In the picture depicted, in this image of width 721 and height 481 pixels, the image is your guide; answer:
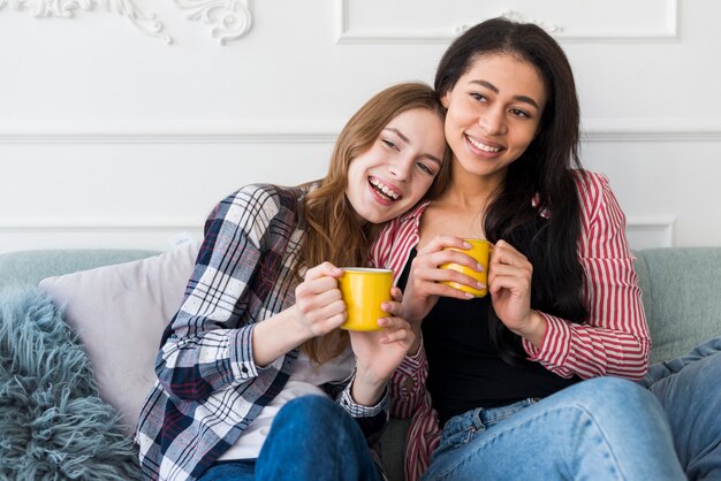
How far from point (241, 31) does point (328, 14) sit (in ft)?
0.76

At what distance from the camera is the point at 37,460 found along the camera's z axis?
1215 millimetres

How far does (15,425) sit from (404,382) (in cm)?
73

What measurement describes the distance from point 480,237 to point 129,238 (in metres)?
0.96

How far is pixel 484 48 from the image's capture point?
1.40m

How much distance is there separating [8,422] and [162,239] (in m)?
0.76

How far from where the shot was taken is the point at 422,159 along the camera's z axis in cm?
137

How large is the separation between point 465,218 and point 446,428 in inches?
16.9

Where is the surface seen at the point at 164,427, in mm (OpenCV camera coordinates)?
(-339, 323, 1242)

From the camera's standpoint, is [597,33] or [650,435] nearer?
[650,435]

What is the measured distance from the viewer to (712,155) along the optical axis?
1966 mm

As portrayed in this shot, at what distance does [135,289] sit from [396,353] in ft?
1.97

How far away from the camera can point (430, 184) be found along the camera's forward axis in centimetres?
141

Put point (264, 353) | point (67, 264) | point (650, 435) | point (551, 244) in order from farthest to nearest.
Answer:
point (67, 264) > point (551, 244) > point (264, 353) > point (650, 435)

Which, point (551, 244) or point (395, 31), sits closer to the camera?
point (551, 244)

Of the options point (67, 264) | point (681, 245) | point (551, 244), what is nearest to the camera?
point (551, 244)

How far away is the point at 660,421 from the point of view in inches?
37.3

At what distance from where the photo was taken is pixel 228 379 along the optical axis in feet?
3.89

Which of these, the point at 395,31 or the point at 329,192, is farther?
the point at 395,31

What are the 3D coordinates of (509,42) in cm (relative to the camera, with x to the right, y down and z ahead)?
(29, -38, 138)

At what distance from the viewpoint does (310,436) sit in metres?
0.93

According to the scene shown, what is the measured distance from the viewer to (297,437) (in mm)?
926

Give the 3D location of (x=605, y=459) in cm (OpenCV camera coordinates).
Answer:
(31, 28, 92)
